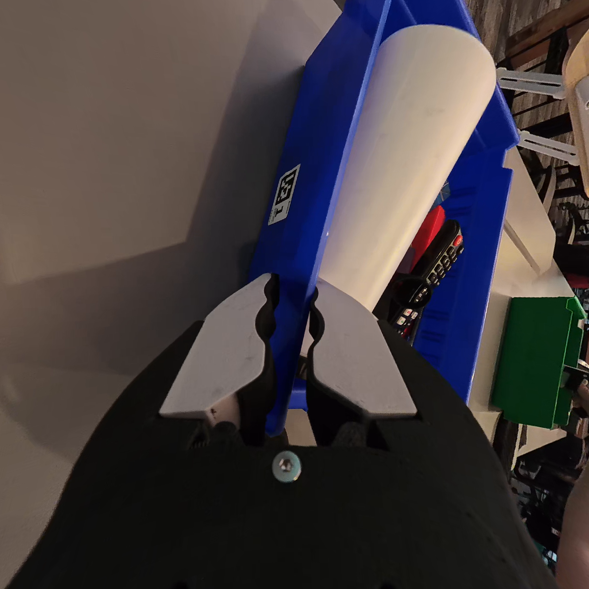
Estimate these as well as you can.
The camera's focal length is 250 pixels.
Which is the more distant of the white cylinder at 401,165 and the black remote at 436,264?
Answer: black remote
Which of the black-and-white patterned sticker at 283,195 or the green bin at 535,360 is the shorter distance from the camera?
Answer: black-and-white patterned sticker
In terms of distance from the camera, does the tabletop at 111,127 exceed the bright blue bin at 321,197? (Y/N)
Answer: Y.
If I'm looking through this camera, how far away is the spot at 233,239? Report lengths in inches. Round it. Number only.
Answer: 8
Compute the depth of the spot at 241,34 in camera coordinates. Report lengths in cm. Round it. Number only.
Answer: 18
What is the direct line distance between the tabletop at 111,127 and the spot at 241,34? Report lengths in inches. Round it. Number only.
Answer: 5
